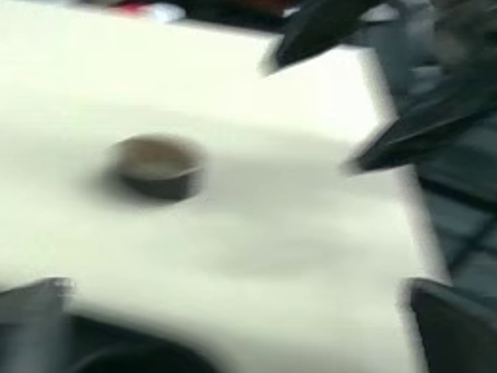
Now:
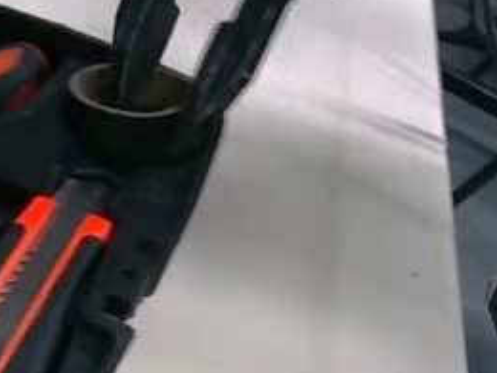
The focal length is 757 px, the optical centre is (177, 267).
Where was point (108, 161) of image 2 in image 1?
out of view
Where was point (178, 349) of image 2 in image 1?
out of view
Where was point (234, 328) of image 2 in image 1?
out of view
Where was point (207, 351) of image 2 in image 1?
out of view
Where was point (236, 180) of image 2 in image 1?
out of view
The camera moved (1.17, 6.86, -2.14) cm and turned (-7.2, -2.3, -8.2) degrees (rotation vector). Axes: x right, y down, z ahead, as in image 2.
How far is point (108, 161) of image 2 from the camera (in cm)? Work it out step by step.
Match in image 1: out of view, so can't triangulate
Depth by eye ≈ 27.5 cm
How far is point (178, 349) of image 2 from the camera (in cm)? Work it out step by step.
Match in image 1: out of view, so can't triangulate
Depth by eye ≈ 24.4 cm
